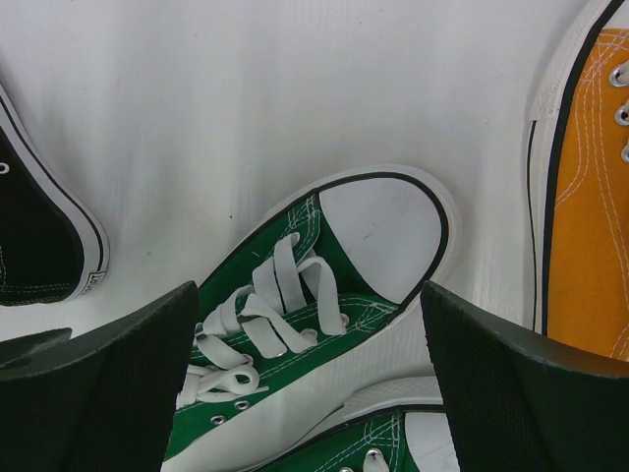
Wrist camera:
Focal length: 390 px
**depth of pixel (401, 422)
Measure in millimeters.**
195 millimeters.

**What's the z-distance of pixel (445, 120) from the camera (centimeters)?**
21.8 centimeters.

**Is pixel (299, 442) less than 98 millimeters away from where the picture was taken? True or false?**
False.

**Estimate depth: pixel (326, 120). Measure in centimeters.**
23.5 centimeters.

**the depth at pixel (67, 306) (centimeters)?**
28.7 centimeters.

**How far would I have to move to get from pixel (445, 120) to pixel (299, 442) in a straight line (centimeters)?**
20.7 centimeters.

